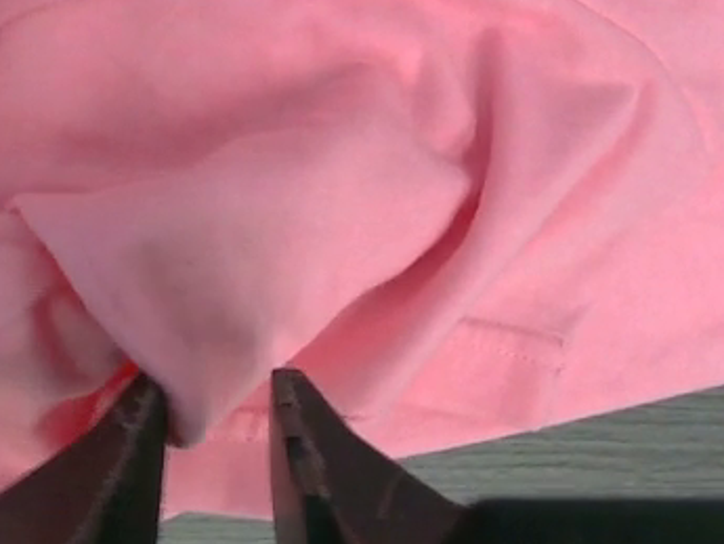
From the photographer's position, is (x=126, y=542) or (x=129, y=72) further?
(x=129, y=72)

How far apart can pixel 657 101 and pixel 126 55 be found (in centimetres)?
12.2

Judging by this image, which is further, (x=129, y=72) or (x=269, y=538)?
(x=269, y=538)

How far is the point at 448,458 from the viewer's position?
0.23m

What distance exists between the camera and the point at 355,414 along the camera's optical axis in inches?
7.27

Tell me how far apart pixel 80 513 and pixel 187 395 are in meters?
0.07

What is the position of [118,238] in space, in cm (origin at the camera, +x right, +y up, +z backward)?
(-4.3, 0.6, -14.0)

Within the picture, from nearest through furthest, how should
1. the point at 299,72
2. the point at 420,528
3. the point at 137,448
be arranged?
the point at 420,528 < the point at 137,448 < the point at 299,72

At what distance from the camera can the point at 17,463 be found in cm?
14.8

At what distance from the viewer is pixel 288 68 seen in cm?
16.5

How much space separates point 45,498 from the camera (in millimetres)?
80

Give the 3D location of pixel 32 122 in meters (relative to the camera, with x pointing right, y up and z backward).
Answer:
(-0.062, 0.028, -0.149)

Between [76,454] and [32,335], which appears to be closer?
[76,454]

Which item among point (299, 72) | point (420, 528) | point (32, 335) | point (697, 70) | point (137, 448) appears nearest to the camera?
point (420, 528)

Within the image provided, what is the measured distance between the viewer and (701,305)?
0.24 meters

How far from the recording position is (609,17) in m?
0.19

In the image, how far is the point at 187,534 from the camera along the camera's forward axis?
19.9 cm

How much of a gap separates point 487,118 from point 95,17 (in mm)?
85

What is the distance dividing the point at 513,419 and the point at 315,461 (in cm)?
13.1

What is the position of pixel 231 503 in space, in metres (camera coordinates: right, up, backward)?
(-0.031, -0.056, -0.195)

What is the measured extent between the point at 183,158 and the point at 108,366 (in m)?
0.04

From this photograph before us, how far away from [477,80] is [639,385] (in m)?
0.11

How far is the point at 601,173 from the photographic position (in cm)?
19.8
